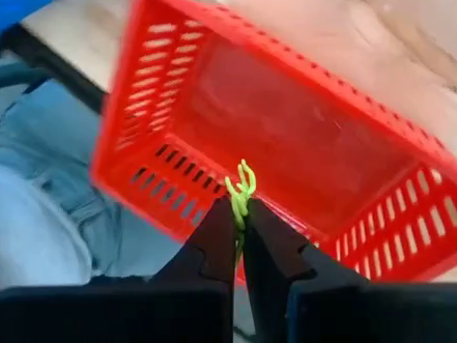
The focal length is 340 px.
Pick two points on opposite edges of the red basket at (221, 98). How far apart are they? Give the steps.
Actual size ≈ 15.4 cm
Edges: (117, 71), (443, 272)
Apparent size = √((443 − 117)² + (272 − 71)²) = 383 px
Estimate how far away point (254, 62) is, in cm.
17.5
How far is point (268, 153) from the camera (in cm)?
20.0
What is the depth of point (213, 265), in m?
0.064
